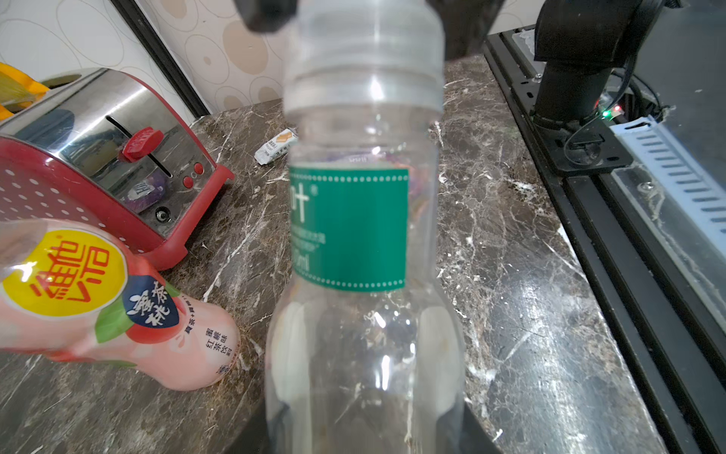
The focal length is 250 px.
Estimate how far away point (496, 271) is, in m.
0.24
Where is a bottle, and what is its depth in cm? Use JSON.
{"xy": [89, 306], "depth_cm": 14.0}
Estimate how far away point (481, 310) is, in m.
0.22
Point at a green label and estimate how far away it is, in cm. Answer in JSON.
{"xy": [349, 207], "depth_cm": 5.7}
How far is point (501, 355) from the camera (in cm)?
20.1
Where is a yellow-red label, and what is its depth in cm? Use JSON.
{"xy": [69, 279], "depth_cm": 13.3}
